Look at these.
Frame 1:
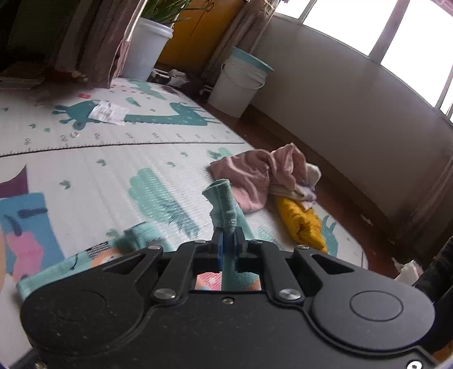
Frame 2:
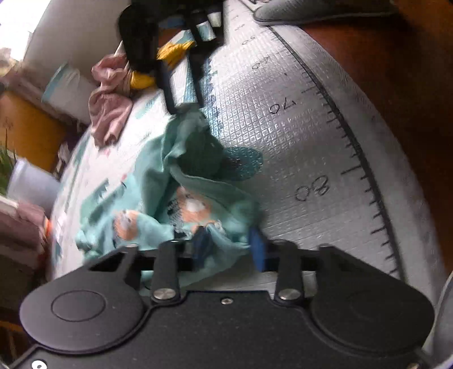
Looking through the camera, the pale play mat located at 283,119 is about 18.4 centimetres away.
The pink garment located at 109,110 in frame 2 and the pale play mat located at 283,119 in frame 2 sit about 55.6 centimetres from each other.
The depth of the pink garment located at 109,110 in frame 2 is 53.2 centimetres.
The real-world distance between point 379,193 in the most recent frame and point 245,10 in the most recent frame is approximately 52.8 centimetres.
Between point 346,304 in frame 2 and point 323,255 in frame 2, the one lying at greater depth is point 323,255 in frame 2.
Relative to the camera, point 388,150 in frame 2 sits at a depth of 11.4 centimetres.
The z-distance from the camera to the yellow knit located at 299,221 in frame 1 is 52.3 centimetres.
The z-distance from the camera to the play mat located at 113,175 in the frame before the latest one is 40.2 centimetres.
